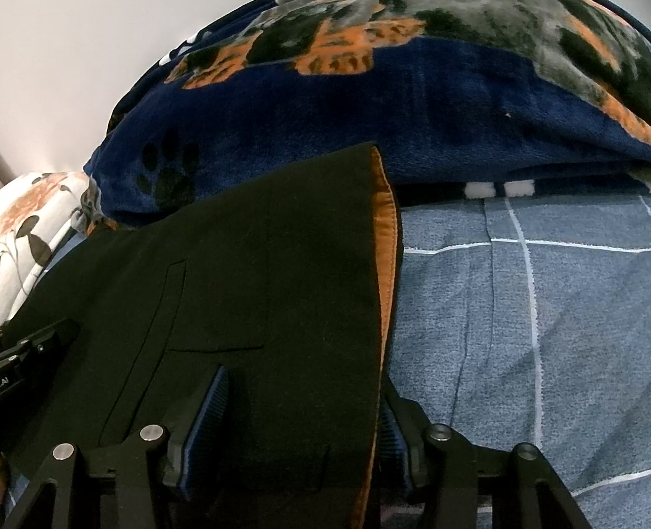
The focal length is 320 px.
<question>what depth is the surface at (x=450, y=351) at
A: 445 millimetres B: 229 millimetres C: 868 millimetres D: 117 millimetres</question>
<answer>D: 117 millimetres</answer>
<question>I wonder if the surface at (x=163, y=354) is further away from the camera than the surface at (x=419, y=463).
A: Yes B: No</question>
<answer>A: Yes</answer>
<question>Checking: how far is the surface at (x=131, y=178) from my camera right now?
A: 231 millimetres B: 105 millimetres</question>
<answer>A: 231 millimetres</answer>
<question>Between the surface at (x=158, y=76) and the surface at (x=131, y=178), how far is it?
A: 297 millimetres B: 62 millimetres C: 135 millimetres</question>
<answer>C: 135 millimetres</answer>
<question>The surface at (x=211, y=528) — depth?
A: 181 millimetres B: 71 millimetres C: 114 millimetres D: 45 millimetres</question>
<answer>B: 71 millimetres</answer>
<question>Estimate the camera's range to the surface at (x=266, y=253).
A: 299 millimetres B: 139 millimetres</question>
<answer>B: 139 millimetres</answer>
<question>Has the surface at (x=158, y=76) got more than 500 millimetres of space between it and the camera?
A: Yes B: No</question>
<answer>B: No</answer>
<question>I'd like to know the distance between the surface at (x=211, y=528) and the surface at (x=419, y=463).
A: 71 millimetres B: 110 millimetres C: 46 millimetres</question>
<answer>A: 71 millimetres</answer>
